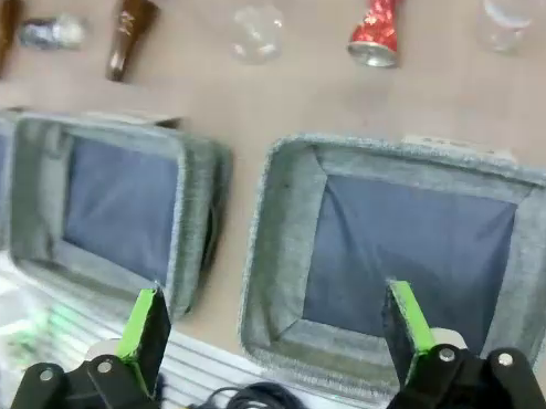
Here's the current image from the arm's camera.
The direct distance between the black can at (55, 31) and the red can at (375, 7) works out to 48.4 centimetres.
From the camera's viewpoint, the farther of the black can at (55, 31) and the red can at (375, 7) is the black can.
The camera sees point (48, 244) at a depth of 55.0 centimetres.
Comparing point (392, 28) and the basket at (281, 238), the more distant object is the basket at (281, 238).
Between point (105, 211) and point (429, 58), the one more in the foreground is point (429, 58).
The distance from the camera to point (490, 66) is 36.3 centimetres.
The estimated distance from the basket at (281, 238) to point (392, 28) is 24.6 centimetres.
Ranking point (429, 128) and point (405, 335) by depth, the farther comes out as point (429, 128).
